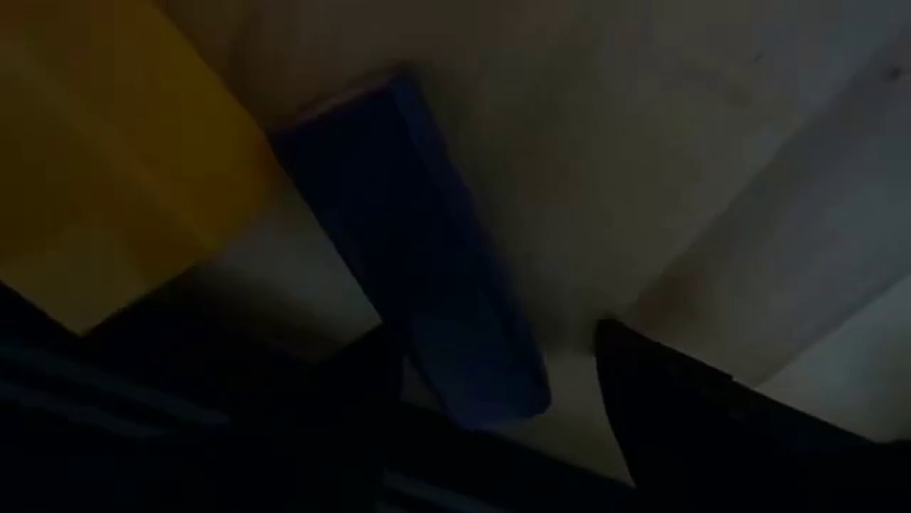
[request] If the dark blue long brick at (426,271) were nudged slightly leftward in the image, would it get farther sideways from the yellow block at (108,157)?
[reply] no
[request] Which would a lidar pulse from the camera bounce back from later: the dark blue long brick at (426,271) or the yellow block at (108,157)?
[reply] the dark blue long brick
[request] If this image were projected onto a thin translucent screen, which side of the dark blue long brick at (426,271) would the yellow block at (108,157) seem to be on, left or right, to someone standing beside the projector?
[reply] left
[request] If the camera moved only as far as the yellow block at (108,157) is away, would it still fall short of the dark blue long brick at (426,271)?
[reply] yes
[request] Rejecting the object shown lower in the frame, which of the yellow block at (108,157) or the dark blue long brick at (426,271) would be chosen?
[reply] the yellow block
